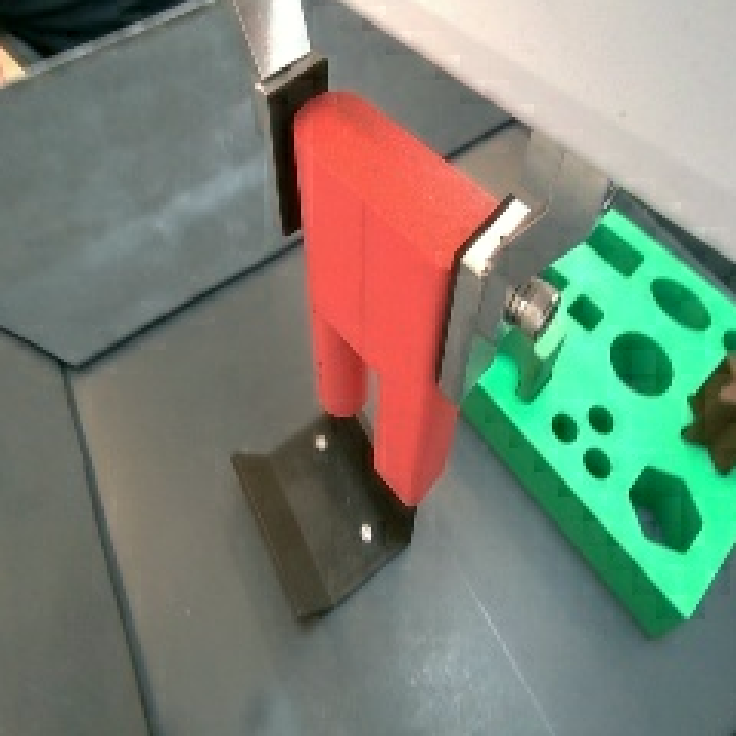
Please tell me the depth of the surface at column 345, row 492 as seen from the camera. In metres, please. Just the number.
0.419
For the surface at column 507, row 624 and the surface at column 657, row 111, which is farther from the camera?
surface at column 507, row 624
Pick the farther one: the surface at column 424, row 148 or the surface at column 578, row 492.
surface at column 578, row 492
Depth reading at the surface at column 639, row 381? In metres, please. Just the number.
0.463
